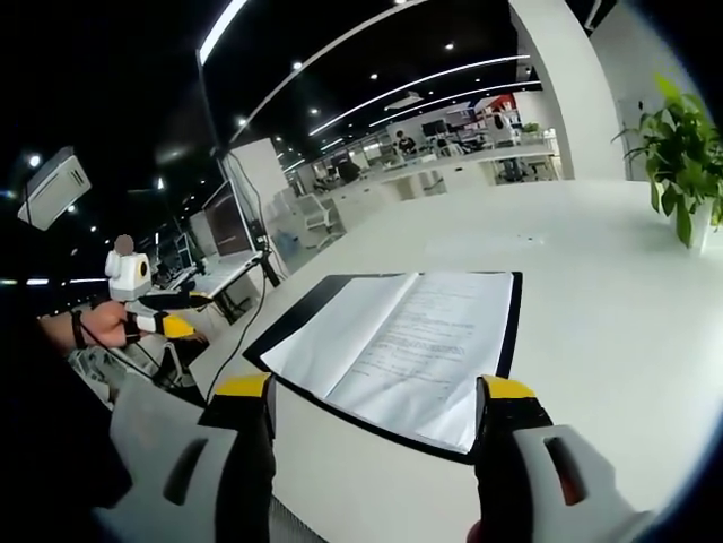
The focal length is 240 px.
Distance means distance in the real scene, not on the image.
distance from the spot at pixel (x=521, y=433) to the spot at pixel (x=234, y=335):
26 in
foreground pick, the spot at pixel (x=522, y=311) vs the spot at pixel (x=434, y=476):
the spot at pixel (x=434, y=476)
range to the spot at pixel (x=234, y=335):
21 in
measured depth of the spot at pixel (x=394, y=342):
13 in
more distant of the spot at pixel (x=504, y=387) / the spot at pixel (x=521, y=433):
the spot at pixel (x=504, y=387)
sensor-to-spot at pixel (x=519, y=316) distance:
11 in
measured distance the spot at pixel (x=519, y=316) to the spot at pixel (x=504, y=387):
10 in
